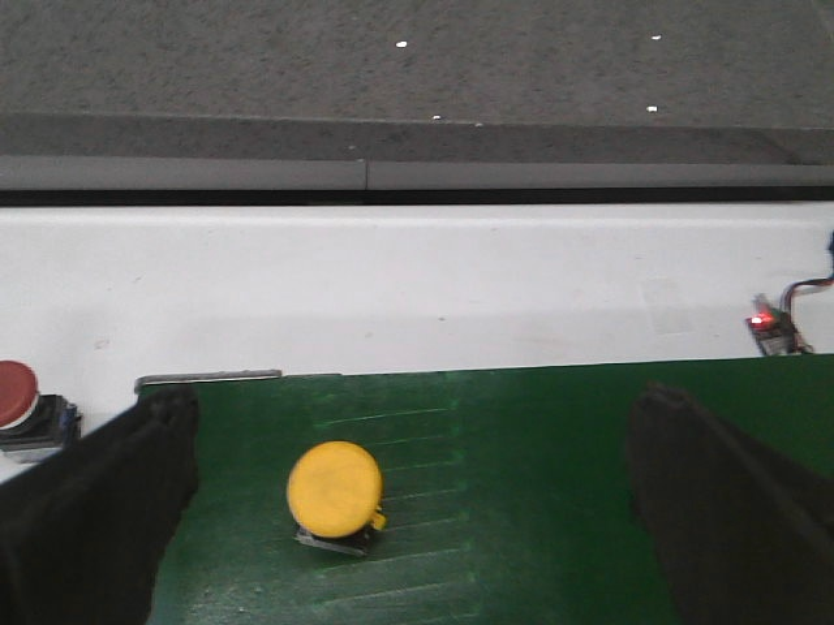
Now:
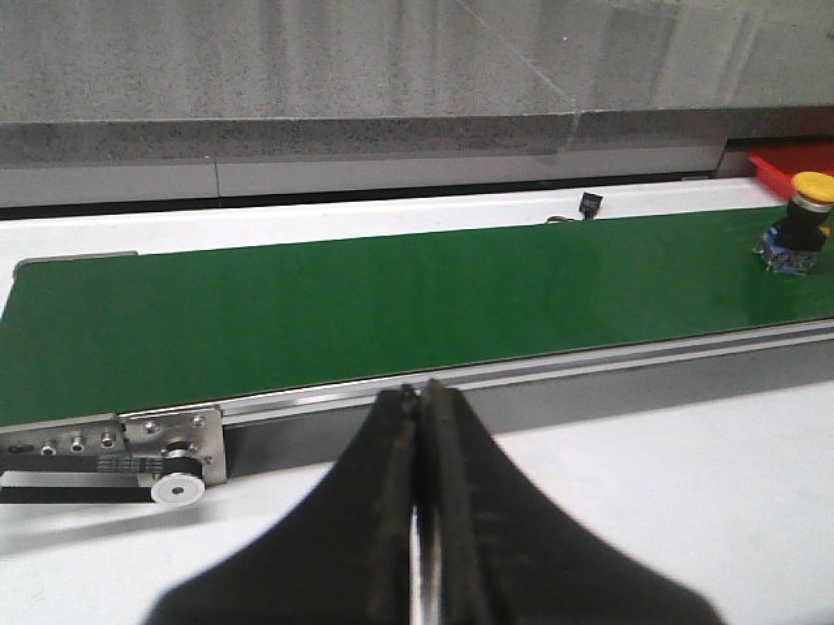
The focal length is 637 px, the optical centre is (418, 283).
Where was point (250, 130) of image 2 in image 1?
[420, 135]
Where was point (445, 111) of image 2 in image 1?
[687, 114]
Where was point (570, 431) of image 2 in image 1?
out of view
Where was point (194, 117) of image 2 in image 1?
[350, 117]
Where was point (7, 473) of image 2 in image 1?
out of view
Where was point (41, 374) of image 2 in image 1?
[183, 606]
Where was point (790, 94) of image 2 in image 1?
out of view
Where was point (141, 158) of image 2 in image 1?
[278, 157]
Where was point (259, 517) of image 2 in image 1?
out of view
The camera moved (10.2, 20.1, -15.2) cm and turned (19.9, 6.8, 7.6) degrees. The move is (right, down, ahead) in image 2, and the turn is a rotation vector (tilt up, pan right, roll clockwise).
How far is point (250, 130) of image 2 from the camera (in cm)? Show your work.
Match in image 1: (420, 135)
Lens distortion: small
Without the rotation = (420, 135) rotated by (-19.9, -6.8, -7.6) degrees = (339, 365)
Disparity in y = 365 - 130 = 235 px
Pixels from centre = 365 - 283 = 82 px
Depth = (focal length * move down - pixels from centre * move ahead) / disparity = (637 * 20.1 - 82 * (-15.2)) / 235 = (12803.7 - (-1246.4)) / 235 = 14050.1 / 235 = 59.8 cm
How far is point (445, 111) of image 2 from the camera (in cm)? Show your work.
Match in image 1: (687, 114)
Lens distortion: small
Without the rotation = (687, 114) rotated by (-19.9, -6.8, -7.6) degrees = (585, 314)
Disparity in y = 314 - 111 = 203 px
Pixels from centre = 314 - 283 = 31 px
Depth = (focal length * move down - pixels from centre * move ahead) / disparity = (637 * 20.1 - 31 * (-15.2)) / 203 = (12803.7 - (-471.2)) / 203 = 13274.9 / 203 = 65.4 cm
